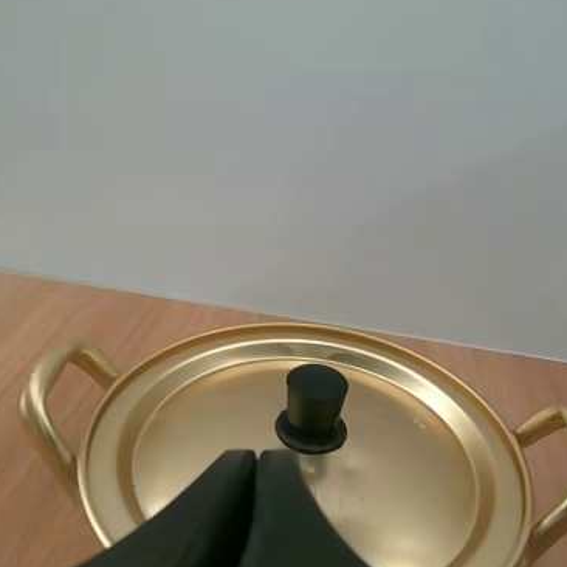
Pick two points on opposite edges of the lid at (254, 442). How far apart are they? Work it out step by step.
True span: about 16.1 cm
Endpoints: (98, 410), (529, 500)
Span in the image = sqrt((529 - 98)^2 + (500 - 410)^2) = 440 px
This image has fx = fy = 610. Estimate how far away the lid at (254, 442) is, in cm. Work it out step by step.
Depth = focal length * true span / span in the image = 610 * 16.1 / 440 = 22.3 cm
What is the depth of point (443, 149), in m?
0.38
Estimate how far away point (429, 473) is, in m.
0.22
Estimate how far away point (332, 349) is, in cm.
28.0
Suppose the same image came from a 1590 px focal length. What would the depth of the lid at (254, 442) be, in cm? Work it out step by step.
Depth = focal length * true span / span in the image = 1590 * 16.1 / 440 = 58.2 cm
